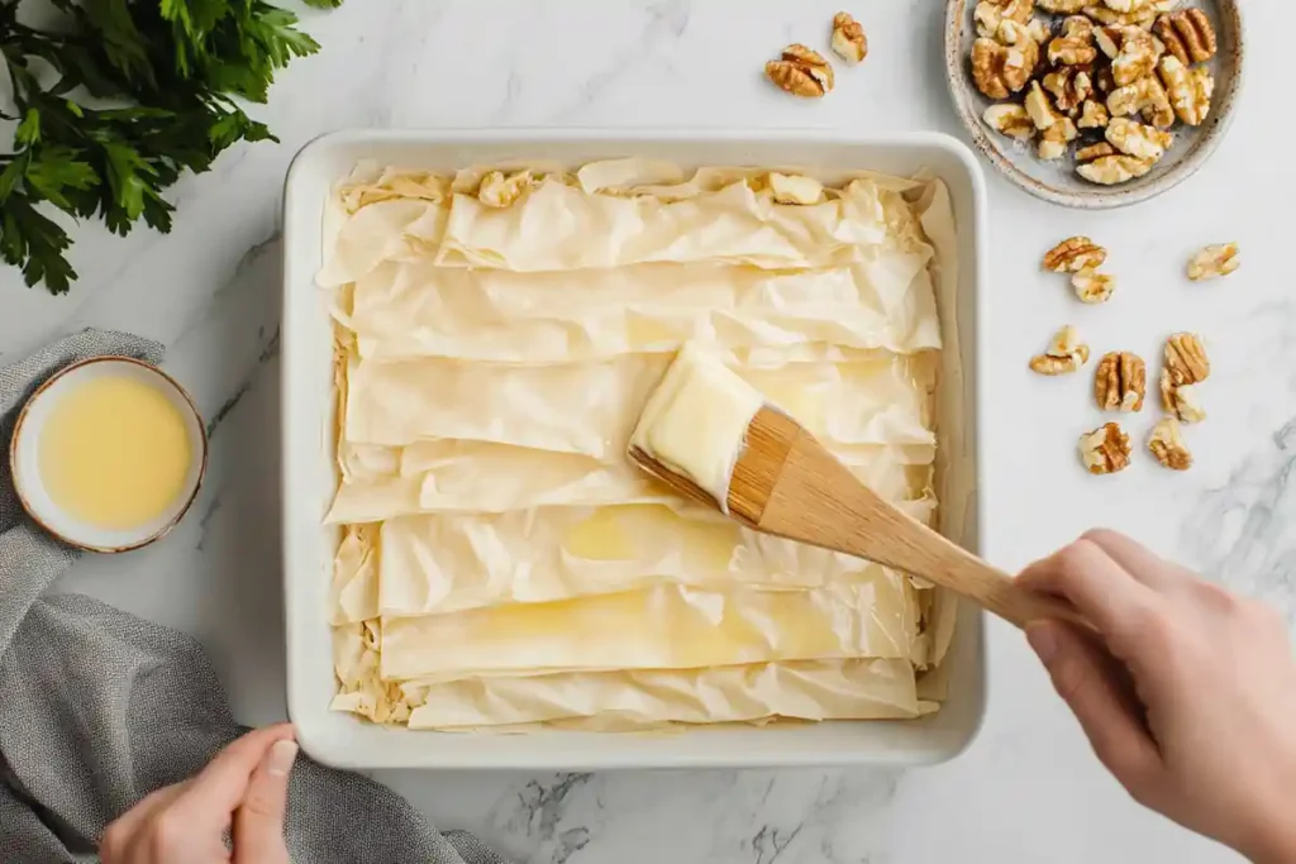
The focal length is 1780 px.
Input: What depth does the camera see the small white bowl at (x=33, y=457) at in cm? Format: JSON
Output: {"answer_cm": 67}
Input: Where along the depth axis is the white baking dish at (x=594, y=746), counting from the camera in cm? Format: JSON
Output: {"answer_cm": 63}
Input: Find the distance between the walnut at (x=1110, y=165) and the camera. Use cm. Format: JSON
Output: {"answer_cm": 68}
Input: Tell me the actual length of the walnut at (x=1110, y=165). Use cm. Format: JSON
Output: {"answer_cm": 3}
Input: Could a parallel gripper set to 4 cm close around the small white bowl at (x=33, y=457)? Format: JSON
Output: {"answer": false}
